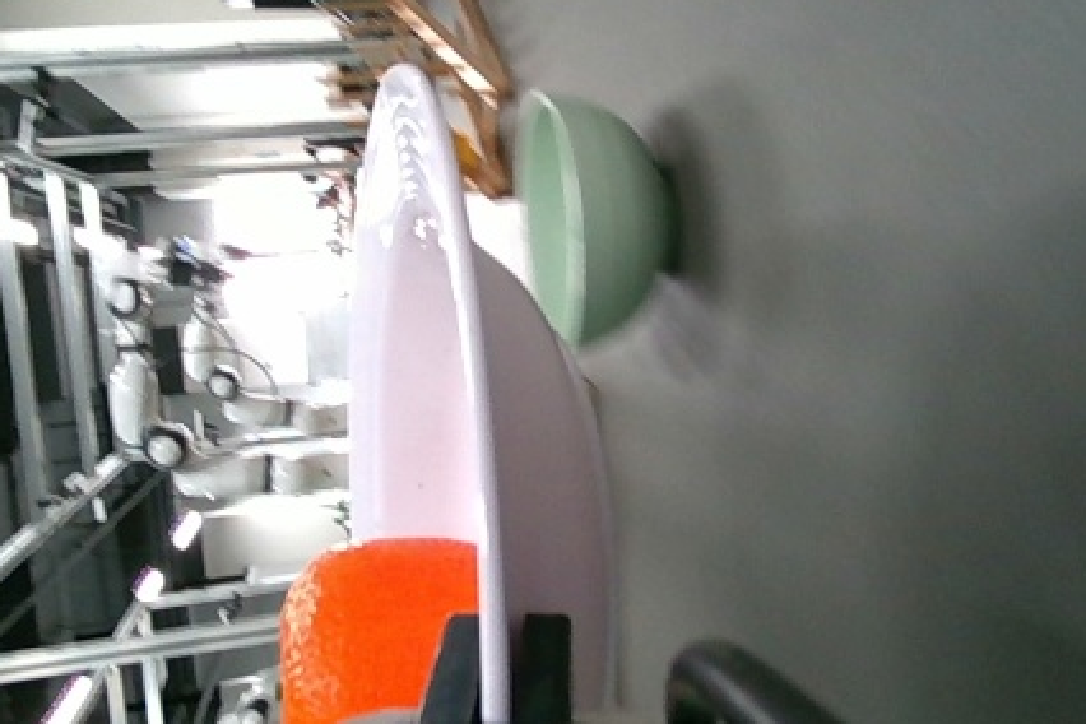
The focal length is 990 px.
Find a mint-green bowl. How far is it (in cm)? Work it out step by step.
Pixel: (595, 192)
Opposite edges: (577, 100), (616, 326)
Size in the image = √((616 - 577)² + (326 - 100)²) = 229 px
True size ≈ 11.2 cm
Depth = focal length × true size / size in the image = 990 × 11.2 / 229 = 48.4 cm
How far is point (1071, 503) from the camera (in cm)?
23.2
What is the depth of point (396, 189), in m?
0.251
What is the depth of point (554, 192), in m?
0.542
